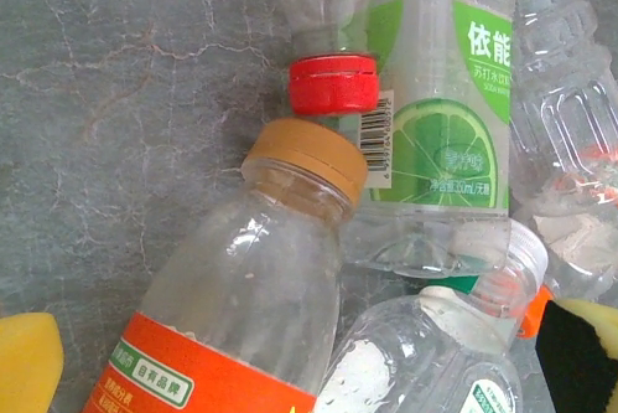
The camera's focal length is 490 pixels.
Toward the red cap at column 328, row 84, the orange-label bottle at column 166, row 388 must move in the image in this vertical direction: up.
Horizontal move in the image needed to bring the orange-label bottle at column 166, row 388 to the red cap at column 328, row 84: right.
